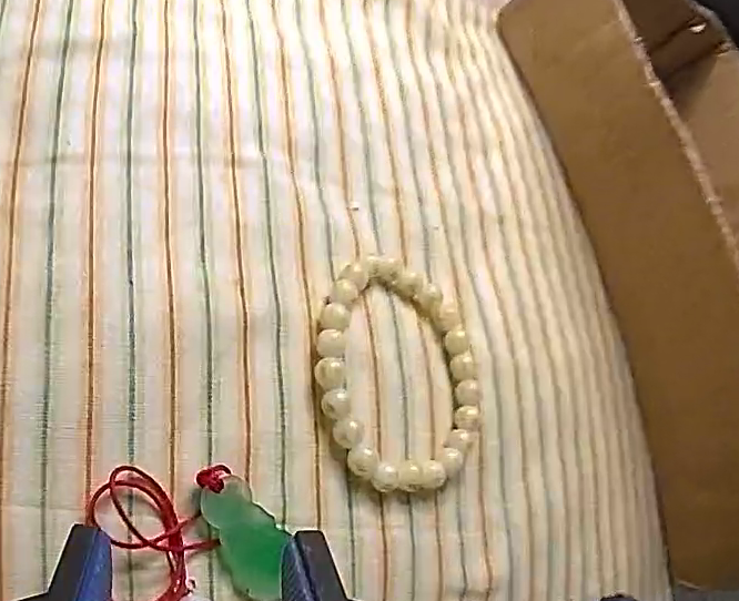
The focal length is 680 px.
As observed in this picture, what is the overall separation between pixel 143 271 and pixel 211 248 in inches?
0.77

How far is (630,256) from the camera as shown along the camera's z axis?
25.0cm

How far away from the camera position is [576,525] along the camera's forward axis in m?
0.211

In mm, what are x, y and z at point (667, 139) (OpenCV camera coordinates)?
(108, -58, 223)

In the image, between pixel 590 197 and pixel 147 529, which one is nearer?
pixel 147 529

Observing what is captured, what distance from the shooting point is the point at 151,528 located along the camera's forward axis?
0.133 metres

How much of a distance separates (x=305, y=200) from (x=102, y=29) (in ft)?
0.246

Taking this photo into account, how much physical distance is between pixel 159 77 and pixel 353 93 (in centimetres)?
6.7

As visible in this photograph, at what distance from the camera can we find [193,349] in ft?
0.504

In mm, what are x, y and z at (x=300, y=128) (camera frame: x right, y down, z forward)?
(-19, -51, 199)

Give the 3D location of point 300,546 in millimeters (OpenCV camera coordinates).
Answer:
(-11, 42, 111)

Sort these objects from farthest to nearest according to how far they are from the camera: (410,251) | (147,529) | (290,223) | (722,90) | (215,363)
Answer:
1. (722,90)
2. (410,251)
3. (290,223)
4. (215,363)
5. (147,529)

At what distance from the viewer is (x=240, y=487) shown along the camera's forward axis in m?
0.148

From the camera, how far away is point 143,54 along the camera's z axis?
0.175m

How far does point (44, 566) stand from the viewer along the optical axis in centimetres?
11.8

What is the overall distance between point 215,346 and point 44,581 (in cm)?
6.7

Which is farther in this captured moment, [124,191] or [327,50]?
[327,50]

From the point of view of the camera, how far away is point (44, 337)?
0.134m

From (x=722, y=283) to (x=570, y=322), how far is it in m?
0.059

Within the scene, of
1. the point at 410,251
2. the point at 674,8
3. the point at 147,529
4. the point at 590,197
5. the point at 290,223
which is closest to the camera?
the point at 147,529

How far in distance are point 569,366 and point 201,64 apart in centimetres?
15.4

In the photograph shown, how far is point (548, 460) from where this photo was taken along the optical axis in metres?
0.212

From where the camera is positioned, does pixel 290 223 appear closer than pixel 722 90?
Yes
